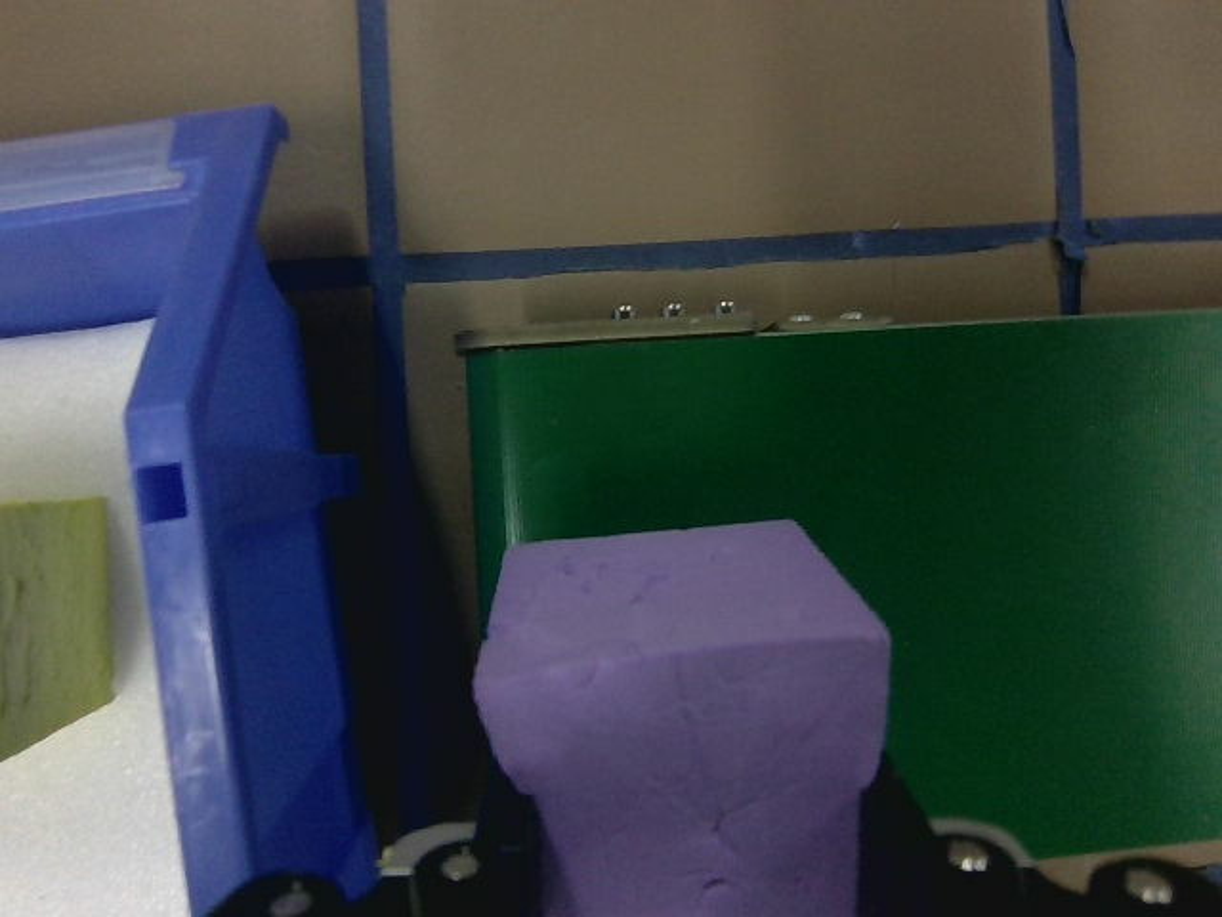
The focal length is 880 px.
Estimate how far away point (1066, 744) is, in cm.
24.4
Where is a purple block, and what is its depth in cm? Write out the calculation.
Location: (680, 686)
Edges: (484, 719), (884, 719)
Size in the image = 884 - 484 = 400 px
Real size ≈ 6.1 cm
Depth = focal length × real size / size in the image = 880 × 6.1 / 400 = 13.4 cm
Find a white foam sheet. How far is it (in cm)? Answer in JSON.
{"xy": [86, 803], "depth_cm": 26.0}
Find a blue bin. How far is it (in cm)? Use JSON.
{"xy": [146, 239], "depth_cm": 24.3}
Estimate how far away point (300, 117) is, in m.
0.297
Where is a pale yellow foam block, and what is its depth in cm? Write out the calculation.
Location: (58, 669)
Edges: (57, 501), (57, 728)
Size in the image = 728 - 501 = 227 px
Real size ≈ 6.0 cm
Depth = focal length × real size / size in the image = 880 × 6.0 / 227 = 23.3 cm
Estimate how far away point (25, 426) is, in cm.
26.3
